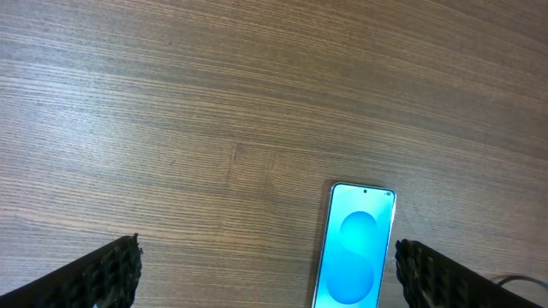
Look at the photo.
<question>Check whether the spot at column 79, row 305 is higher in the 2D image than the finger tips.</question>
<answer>No.</answer>
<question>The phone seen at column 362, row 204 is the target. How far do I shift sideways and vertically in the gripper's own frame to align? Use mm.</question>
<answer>Right by 89 mm, down by 94 mm.</answer>
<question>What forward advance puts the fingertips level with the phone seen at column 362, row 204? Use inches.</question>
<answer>6.2 in.</answer>
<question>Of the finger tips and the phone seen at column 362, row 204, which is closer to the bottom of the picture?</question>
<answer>The finger tips.</answer>
